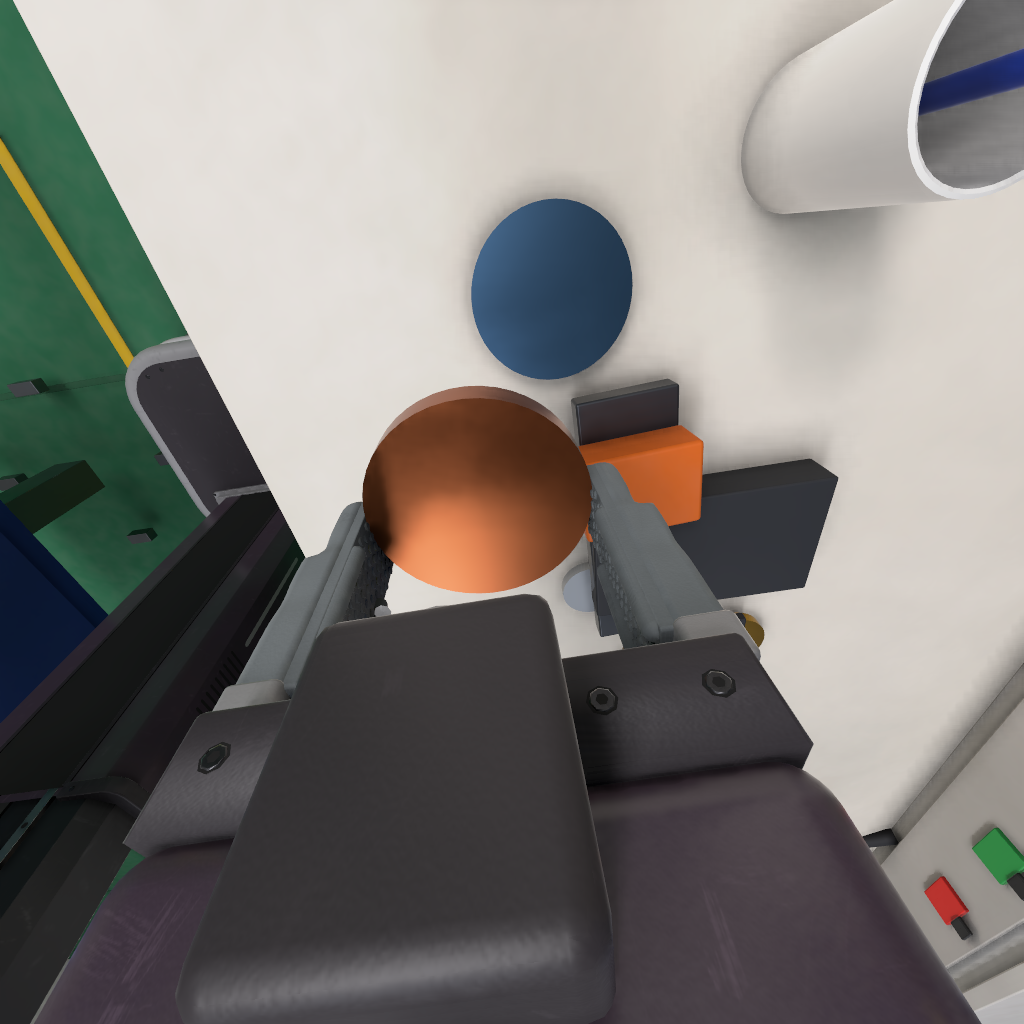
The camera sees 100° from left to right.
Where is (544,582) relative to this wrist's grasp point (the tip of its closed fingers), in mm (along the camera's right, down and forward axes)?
(40, 64, 234)

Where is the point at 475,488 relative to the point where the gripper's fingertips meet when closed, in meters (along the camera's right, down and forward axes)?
(-0.002, -0.009, -0.020)

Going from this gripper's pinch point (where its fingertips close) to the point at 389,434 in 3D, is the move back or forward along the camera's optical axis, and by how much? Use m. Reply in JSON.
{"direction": "back", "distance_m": 0.032}

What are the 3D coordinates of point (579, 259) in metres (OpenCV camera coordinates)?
(0.039, -0.144, 0.244)

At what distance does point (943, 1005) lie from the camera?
0.121ft

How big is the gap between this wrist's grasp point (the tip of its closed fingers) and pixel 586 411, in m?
0.155

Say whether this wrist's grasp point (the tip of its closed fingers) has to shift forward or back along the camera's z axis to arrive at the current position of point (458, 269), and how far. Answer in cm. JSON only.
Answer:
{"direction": "forward", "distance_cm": 9.6}

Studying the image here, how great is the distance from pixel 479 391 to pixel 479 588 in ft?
0.242

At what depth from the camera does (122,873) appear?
2634 mm

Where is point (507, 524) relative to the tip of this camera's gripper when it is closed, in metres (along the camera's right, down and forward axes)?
(0.009, 0.003, -0.011)

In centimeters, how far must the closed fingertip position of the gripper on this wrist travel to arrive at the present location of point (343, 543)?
5.1

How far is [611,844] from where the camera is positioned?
0.049m

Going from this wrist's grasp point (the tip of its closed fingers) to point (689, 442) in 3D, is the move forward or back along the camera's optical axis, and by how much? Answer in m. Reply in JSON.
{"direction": "forward", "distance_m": 0.108}

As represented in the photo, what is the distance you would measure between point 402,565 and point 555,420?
7.4 cm

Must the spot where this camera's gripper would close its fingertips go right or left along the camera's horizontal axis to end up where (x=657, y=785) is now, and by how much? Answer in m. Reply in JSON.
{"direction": "right", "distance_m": 0.029}

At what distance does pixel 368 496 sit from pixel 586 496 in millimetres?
71

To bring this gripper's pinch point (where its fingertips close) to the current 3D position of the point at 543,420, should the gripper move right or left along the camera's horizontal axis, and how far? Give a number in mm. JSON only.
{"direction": "right", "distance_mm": 20}

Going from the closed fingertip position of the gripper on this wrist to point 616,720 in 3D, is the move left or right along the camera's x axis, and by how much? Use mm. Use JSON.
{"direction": "right", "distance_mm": 25}

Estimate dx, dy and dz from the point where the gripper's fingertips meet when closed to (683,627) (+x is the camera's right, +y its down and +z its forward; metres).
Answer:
(0.044, 0.022, -0.074)

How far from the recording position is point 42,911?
367 mm
